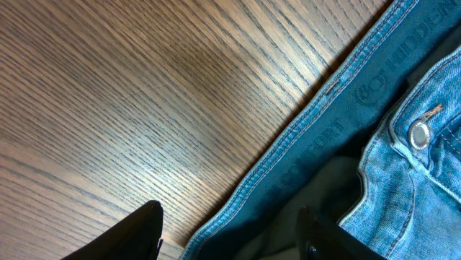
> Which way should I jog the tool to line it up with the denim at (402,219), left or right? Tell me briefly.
To line up with the denim at (402,219), the gripper must shift right.
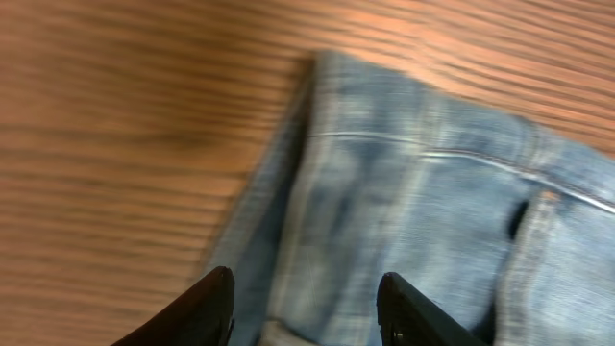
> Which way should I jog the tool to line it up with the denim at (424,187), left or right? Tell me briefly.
To line up with the denim at (424,187), the gripper must shift right.
